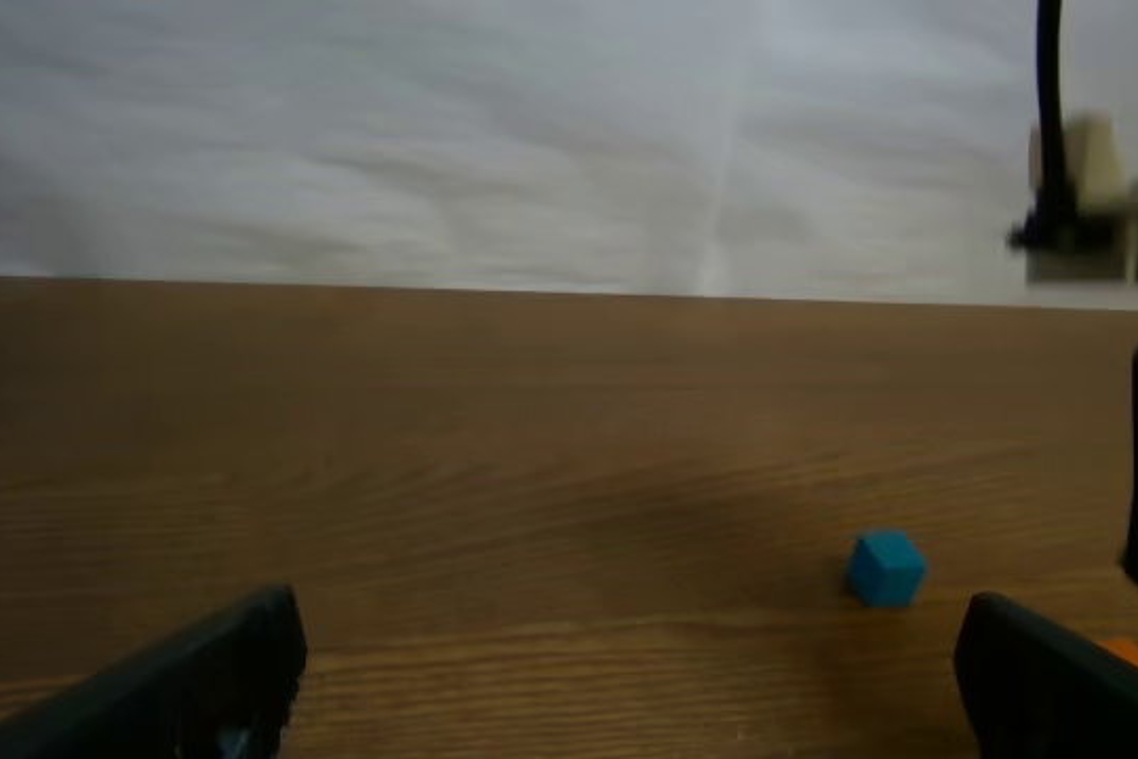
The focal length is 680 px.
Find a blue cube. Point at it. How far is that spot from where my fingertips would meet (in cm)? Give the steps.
Where the fingertips would meet: pixel (624, 633), depth ≈ 9.7 cm
Blue cube: pixel (886, 568), depth ≈ 34.2 cm
Forward = object depth − fingertip depth = 34.2 − 9.7 = 24.5 cm
Right of the fingertips ≈ 13.2 cm
Down from the fingertips ≈ 5.8 cm
Straight-line distance = √(forward² + right² + down²) = √(24.5² + 13.2² + 5.8²) = 28.4 cm
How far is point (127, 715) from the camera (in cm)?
6.7
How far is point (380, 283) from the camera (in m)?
0.613
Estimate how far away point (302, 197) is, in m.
0.562
